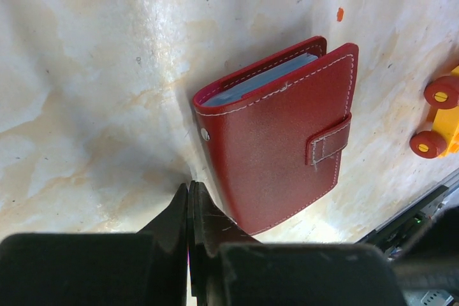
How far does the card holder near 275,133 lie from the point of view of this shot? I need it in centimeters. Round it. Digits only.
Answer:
13
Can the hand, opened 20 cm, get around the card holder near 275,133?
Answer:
Yes
